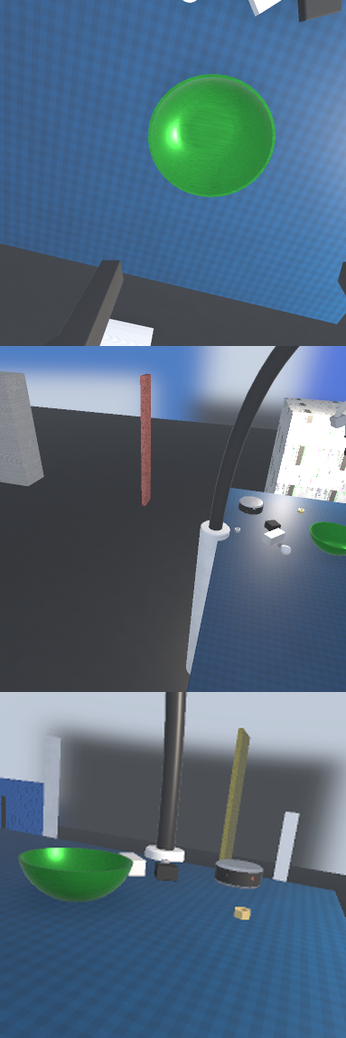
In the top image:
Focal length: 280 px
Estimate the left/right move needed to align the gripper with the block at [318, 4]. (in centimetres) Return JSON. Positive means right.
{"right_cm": 10.0}

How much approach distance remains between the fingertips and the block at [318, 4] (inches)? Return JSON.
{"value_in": 9.5}

